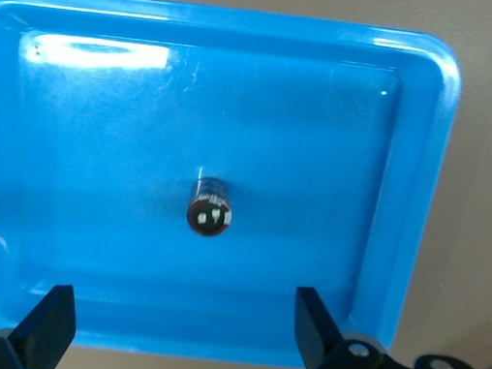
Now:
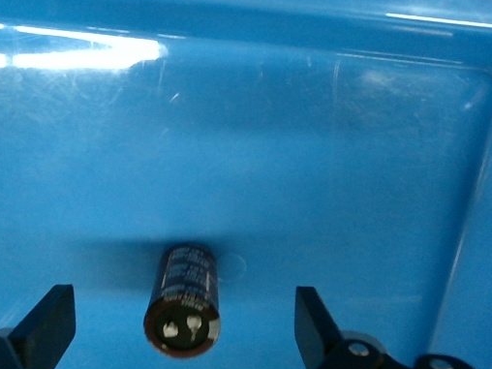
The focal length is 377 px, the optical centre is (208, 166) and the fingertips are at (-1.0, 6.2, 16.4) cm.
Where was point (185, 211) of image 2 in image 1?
[208, 158]
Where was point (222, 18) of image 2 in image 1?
[233, 38]
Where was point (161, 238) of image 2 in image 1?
[192, 175]
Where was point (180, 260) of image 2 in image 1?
[206, 183]
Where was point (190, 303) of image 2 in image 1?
[214, 201]
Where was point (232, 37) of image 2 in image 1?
[239, 48]
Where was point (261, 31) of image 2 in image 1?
[257, 45]
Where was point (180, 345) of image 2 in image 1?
[207, 228]
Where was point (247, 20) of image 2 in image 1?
[249, 39]
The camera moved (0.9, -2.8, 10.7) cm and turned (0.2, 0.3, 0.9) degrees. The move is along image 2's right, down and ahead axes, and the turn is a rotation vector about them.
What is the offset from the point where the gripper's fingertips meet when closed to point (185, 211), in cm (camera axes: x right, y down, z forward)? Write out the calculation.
Match in image 1: (208, 158)
Lens distortion: small
Without the rotation = (208, 158) rotated by (-0.2, -0.3, -0.9) degrees = (206, 159)
Shift in y = 159 - 211 = -52 px
Pixels from centre = 159 - 166 = -7 px
Depth = (focal length * move down - pixels from centre * move ahead) / shift = (377 * (-2.8) - (-7) * 10.7) / (-52) = (-1055.6 - (-74.9)) / (-52) = -980.7 / (-52) = 18.9 cm
Right of the camera = (x - centre x) * depth / focal length = (185 - 208) * 18.9 / 377 = -1.2 cm
Down from the camera = (y - centre y) * depth / focal length = (211 - 166) * 18.9 / 377 = 2.3 cm
From the fingertips = (right, down, depth) - fingertips = (-1.2, 2.3, 18.9) - (-1.0, 6.2, 16.4) = (-0.2, -3.9, 2.5) cm
Would the fingertips close on that exact spot? no
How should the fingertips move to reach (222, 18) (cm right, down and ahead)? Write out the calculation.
Match in image 1: (233, 38)
Lens distortion: small
Without the rotation = (233, 38) rotated by (-0.2, -0.3, -0.9) degrees = (229, 39)
Shift in y = 39 - 18 = 21 px
Pixels from centre = 39 - 166 = -127 px
Depth = (focal length * move down - pixels from centre * move ahead) / shift = (377 * (-2.8) - (-127) * 10.7) / 21 = (-1055.6 - (-1358.9)) / 21 = 303.3 / 21 = 14.4 cm
Right of the camera = (x - centre x) * depth / focal length = (222 - 208) * 14.4 / 377 = 0.5 cm
Down from the camera = (y - centre y) * depth / focal length = (18 - 166) * 14.4 / 377 = -5.7 cm
From the fingertips = (right, down, depth) - fingertips = (0.5, -5.7, 14.4) - (-1.0, 6.2, 16.4) = (1.5, -11.9, -2.0) cm
Would the fingertips close on that exact spot? no
